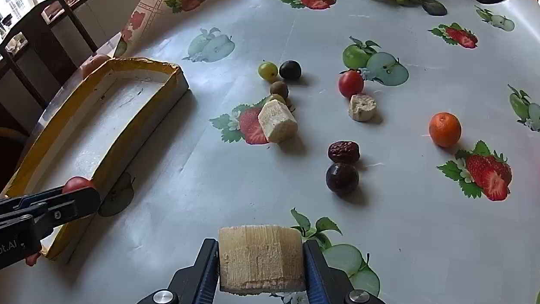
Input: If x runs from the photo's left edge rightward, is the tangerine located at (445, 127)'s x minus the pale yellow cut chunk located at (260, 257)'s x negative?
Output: no
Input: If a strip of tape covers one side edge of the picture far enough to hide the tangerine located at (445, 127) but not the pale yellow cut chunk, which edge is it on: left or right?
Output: right
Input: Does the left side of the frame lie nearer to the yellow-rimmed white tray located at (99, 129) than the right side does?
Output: yes
